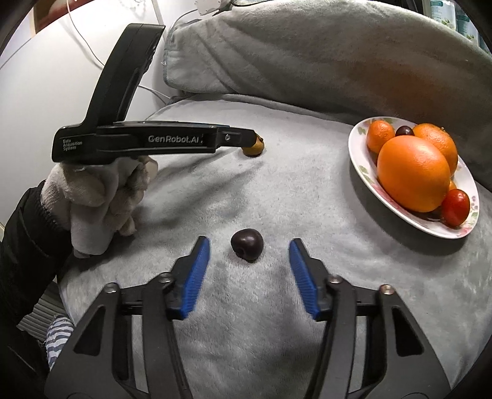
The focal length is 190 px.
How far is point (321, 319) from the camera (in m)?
0.06
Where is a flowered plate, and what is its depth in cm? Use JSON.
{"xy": [364, 165], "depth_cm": 15.2}
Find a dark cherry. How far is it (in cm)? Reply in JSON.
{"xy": [246, 243], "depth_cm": 13.2}
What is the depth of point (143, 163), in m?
0.15
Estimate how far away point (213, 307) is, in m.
0.12
